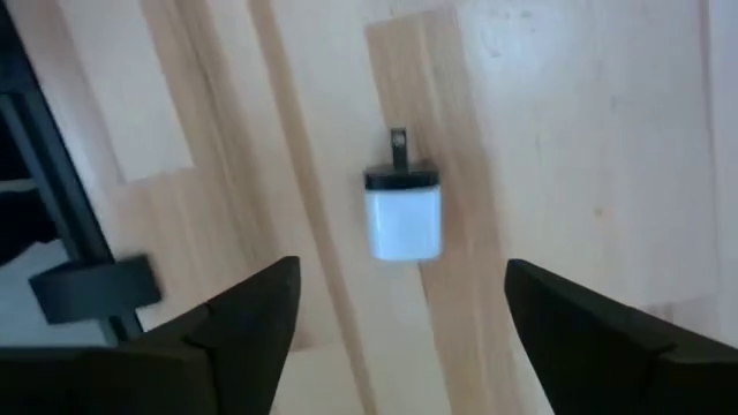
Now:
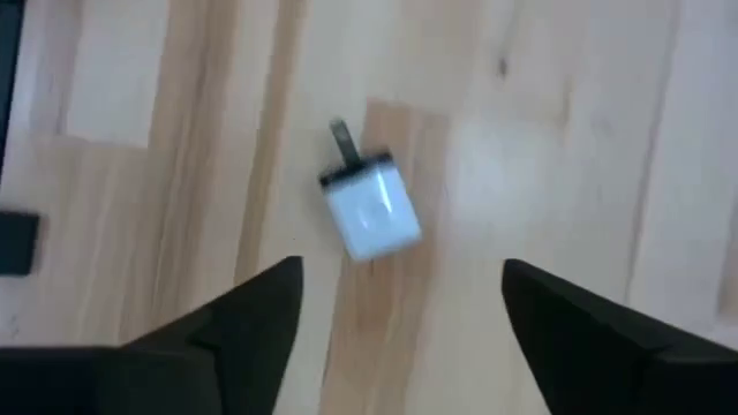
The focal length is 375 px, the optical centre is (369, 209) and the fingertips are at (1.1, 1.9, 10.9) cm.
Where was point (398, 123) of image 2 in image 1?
[404, 40]
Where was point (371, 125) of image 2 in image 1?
[379, 55]
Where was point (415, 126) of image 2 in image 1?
[422, 35]
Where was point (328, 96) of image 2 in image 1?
[327, 47]
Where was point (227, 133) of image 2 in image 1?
[251, 122]
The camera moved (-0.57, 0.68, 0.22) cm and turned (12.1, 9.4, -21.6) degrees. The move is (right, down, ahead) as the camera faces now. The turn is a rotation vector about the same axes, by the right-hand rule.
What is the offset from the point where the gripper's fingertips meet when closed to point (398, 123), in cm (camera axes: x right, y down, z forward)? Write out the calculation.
Match in image 1: (404, 40)
Lens distortion: small
With the camera's turn undone = (404, 40) rotated by (-12.1, -9.4, 21.6) degrees = (384, 140)
Disparity in y = 140 - 123 = 17 px
Pixels from centre = 140 - 209 = -69 px
Depth = (focal length * move down - pixels from centre * move ahead) / disparity = (375 * 0.68 - (-69) * 0.22) / 17 = (255 - (-15.18)) / 17 = 270.18 / 17 = 15.9 cm
Right of the camera = (x - centre x) * depth / focal length = (398 - 369) * 15.9 / 375 = 1.2 cm
Down from the camera = (y - centre y) * depth / focal length = (123 - 209) * 15.9 / 375 = -3.6 cm
Offset = (right, down, depth) - fingertips = (1.2, -3.6, 15.9) - (1.1, 1.9, 10.9) = (0.1, -5.5, 5.0) cm
Between the fingers? no
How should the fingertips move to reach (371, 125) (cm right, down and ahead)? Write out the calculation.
Match in image 1: (379, 55)
Lens distortion: small
With the camera's turn undone = (379, 55) rotated by (-12.1, -9.4, 21.6) degrees = (358, 142)
Disparity in y = 142 - 125 = 17 px
Pixels from centre = 142 - 209 = -67 px
Depth = (focal length * move down - pixels from centre * move ahead) / disparity = (375 * 0.68 - (-67) * 0.22) / 17 = (255 - (-14.74)) / 17 = 269.74 / 17 = 15.9 cm
Right of the camera = (x - centre x) * depth / focal length = (371 - 369) * 15.9 / 375 = 0.1 cm
Down from the camera = (y - centre y) * depth / focal length = (125 - 209) * 15.9 / 375 = -3.6 cm
Offset = (right, down, depth) - fingertips = (0.1, -3.6, 15.9) - (1.1, 1.9, 10.9) = (-1.0, -5.5, 5.0) cm
Between the fingers? no
